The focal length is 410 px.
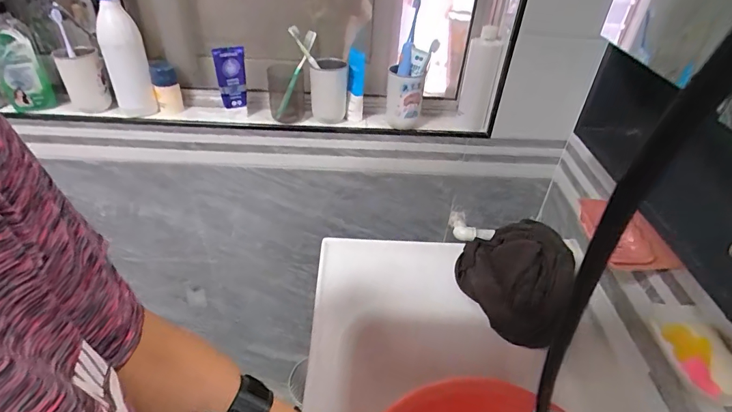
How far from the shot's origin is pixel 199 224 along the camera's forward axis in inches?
39.56

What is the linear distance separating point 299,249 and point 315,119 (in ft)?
1.067

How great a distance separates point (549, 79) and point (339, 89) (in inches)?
22.32

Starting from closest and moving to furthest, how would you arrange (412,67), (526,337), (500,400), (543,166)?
(500,400), (526,337), (412,67), (543,166)

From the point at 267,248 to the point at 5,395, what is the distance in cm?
84.5

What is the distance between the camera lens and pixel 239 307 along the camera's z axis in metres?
1.242

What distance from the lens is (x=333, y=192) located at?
3.244ft

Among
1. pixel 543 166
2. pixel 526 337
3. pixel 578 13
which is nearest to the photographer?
pixel 526 337

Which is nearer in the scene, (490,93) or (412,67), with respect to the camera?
(412,67)

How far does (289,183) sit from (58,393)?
2.454 ft

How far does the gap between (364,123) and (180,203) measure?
47.4 cm

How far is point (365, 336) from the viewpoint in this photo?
704mm

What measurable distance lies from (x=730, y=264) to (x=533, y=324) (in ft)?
0.970

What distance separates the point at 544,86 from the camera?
1108 millimetres

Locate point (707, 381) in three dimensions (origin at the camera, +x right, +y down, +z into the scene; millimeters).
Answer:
(365, 188, 442)

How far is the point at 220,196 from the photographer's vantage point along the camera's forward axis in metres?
0.971

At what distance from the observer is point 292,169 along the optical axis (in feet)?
3.094

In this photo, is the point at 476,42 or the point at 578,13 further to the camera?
the point at 476,42

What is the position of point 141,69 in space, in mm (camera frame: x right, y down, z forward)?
(-457, -278, 842)

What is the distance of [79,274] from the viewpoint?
280 mm

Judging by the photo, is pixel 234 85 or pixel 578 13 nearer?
pixel 578 13

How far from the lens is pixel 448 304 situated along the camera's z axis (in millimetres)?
744

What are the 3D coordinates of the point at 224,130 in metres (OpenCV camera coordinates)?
(-0.307, -0.164, 0.899)
